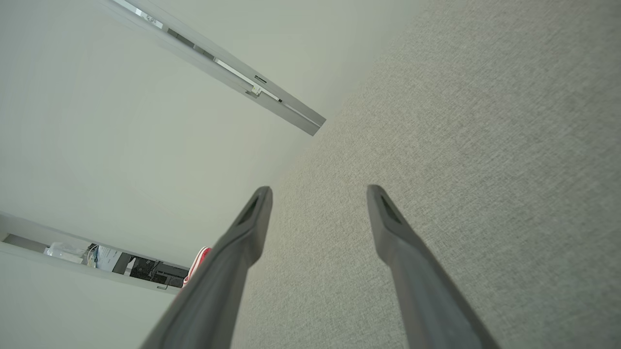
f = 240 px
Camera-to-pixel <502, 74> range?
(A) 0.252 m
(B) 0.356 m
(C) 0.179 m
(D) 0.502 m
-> C
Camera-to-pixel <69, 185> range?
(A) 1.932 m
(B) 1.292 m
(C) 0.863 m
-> C
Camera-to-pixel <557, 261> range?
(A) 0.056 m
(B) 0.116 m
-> B
